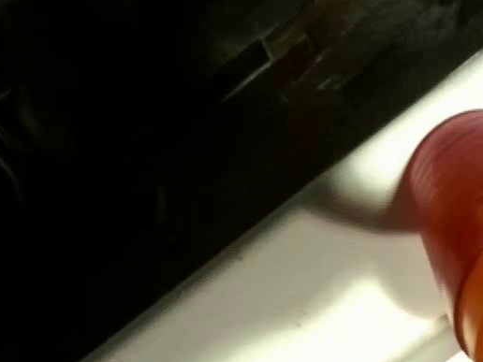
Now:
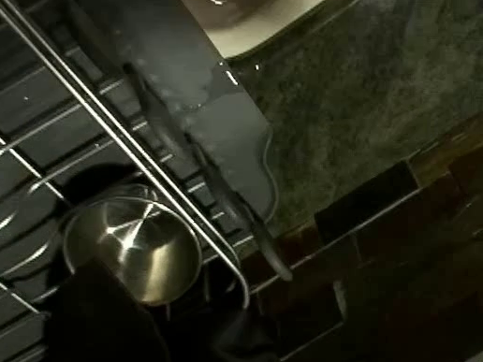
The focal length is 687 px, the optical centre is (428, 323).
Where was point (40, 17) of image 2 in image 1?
out of view
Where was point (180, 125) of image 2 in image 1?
out of view
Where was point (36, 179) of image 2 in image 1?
out of view
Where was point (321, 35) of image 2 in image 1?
out of view
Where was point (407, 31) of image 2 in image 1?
out of view
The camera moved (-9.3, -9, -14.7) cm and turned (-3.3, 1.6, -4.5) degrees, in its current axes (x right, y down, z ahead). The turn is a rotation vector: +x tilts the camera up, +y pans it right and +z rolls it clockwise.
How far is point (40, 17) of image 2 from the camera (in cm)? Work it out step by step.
Match in image 1: out of view, so can't triangulate
Depth ≈ 43.6 cm
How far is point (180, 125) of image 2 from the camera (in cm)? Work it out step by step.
Match in image 1: out of view, so can't triangulate
Depth ≈ 50.9 cm
